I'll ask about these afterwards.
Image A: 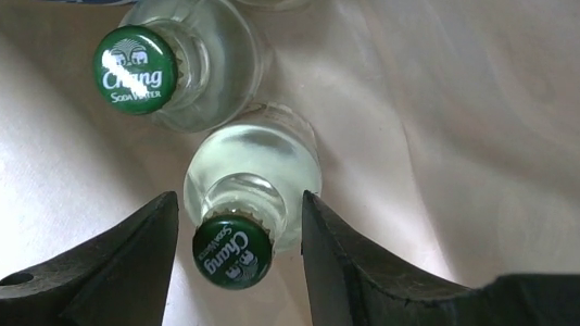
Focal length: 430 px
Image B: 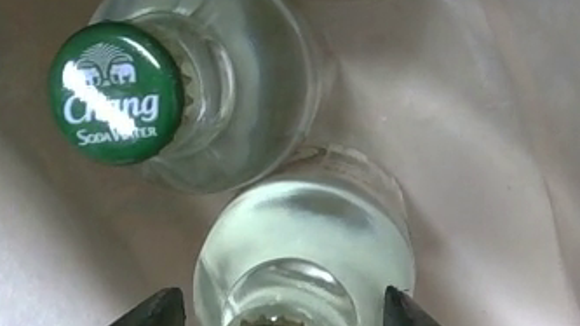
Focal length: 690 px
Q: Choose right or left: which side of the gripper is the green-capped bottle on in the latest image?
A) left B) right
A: A
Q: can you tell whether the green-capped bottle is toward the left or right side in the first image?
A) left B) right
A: A
